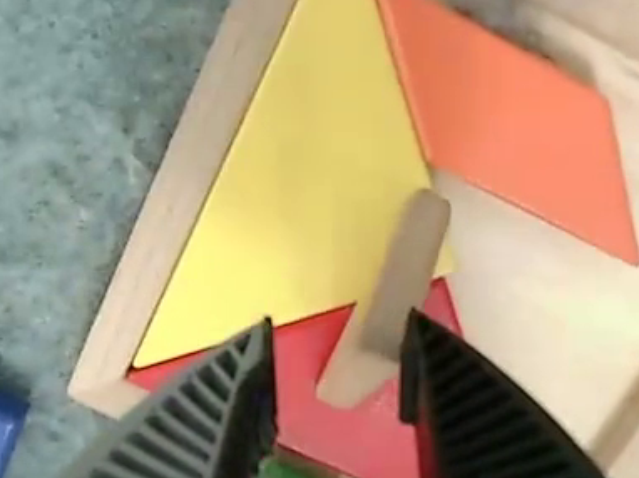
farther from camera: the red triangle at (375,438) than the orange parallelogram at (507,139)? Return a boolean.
true
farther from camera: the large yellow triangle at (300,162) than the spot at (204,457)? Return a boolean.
true
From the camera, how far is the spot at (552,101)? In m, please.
0.123 m
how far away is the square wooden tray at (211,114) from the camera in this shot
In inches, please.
5.0 in
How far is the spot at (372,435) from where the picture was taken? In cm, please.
14.6 cm
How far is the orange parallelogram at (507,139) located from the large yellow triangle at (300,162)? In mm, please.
35 mm
